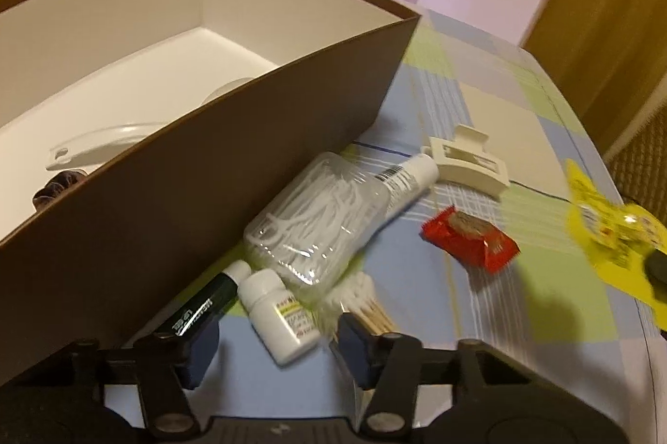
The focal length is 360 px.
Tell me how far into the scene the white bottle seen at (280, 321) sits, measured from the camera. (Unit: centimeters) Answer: 18.1 centimeters
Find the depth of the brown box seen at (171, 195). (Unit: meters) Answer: 0.135 meters
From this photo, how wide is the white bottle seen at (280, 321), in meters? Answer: 0.028 meters
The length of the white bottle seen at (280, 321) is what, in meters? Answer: 0.052 meters
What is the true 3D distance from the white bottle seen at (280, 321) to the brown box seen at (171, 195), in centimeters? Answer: 8.7 centimeters
